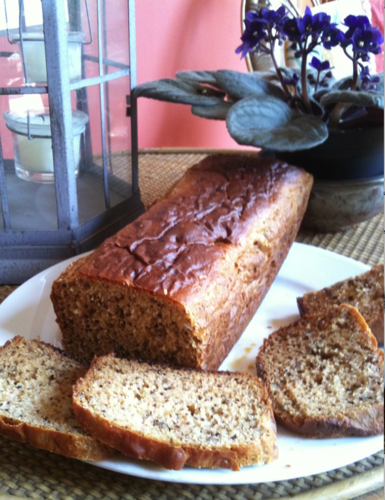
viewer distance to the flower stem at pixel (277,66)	26.9 inches
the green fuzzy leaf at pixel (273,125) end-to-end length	3.1 inches
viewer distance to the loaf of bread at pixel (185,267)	21.4 inches
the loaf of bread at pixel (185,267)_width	4.1 inches
